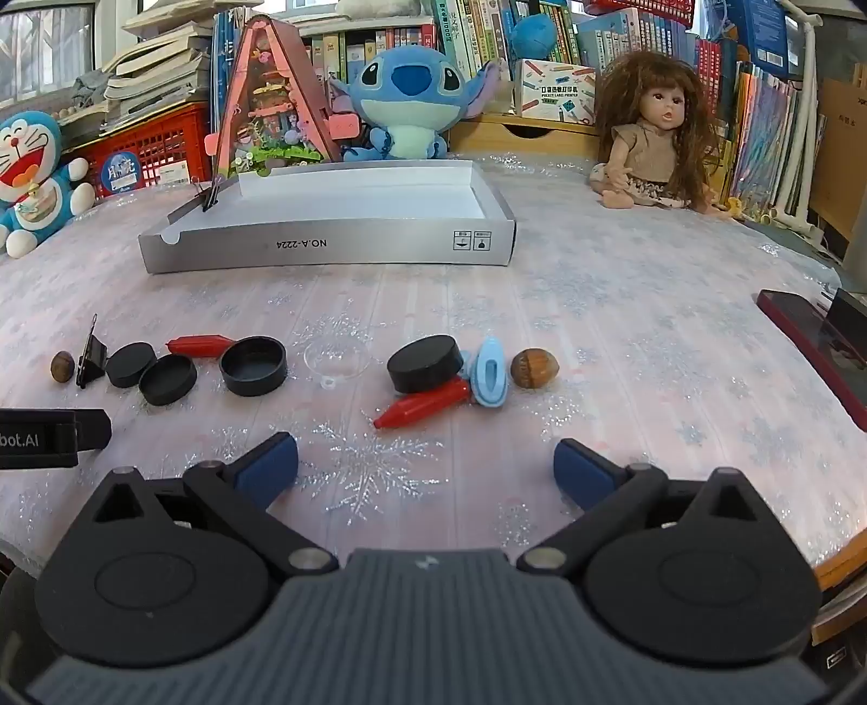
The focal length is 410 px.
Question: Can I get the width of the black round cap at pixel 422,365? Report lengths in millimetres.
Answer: Approximately 32 mm

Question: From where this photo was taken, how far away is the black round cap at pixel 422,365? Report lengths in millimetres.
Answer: Approximately 171 mm

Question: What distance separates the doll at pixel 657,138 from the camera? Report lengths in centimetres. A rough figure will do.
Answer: Approximately 44 cm

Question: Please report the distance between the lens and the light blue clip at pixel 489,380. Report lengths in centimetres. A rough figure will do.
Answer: Approximately 18 cm

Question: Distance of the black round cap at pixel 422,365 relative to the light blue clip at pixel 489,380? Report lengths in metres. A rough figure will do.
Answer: Approximately 0.03 m

